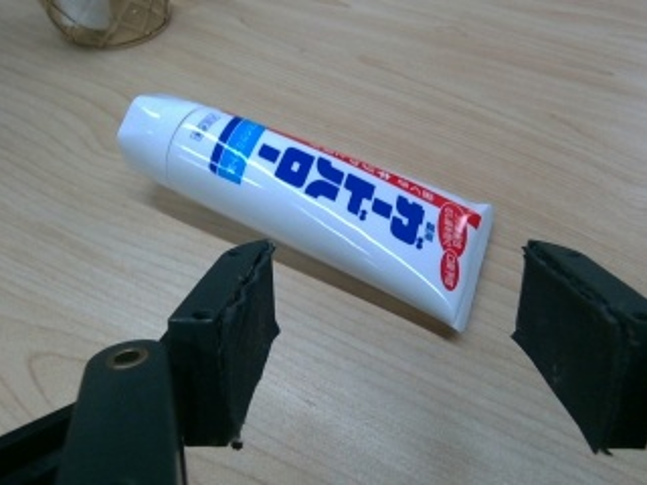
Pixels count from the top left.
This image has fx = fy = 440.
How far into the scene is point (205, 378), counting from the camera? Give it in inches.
2.7 inches from the camera.

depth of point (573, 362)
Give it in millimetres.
Around 77 millimetres.

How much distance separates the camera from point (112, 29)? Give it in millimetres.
I'd say 272 millimetres.

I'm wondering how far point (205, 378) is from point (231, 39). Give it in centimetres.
The distance is about 26.3 centimetres.

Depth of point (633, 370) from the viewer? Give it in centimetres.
Looks like 6.5 centimetres.

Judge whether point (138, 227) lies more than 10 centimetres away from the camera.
yes

